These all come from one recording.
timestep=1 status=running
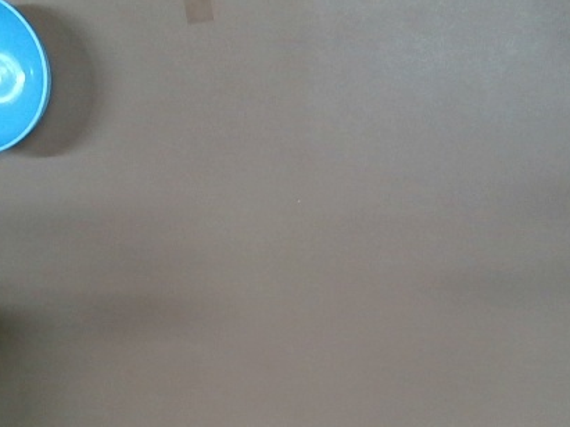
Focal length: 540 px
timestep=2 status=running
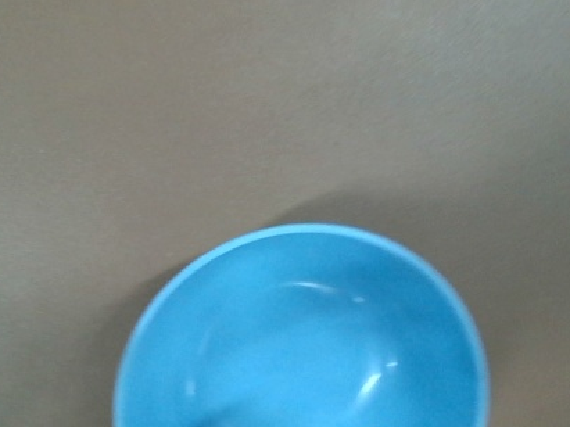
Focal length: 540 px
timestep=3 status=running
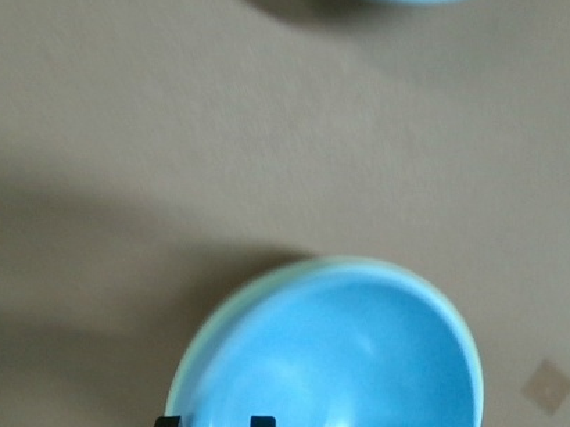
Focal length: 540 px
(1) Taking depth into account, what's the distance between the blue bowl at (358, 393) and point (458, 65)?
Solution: about 6.4 inches
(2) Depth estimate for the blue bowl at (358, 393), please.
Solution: about 9.7 inches
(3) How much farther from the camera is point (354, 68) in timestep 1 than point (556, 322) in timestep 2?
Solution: 9.8 inches
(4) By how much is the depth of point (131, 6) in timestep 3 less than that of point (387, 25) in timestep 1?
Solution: 11.0 inches
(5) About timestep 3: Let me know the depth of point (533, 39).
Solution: about 10.9 inches
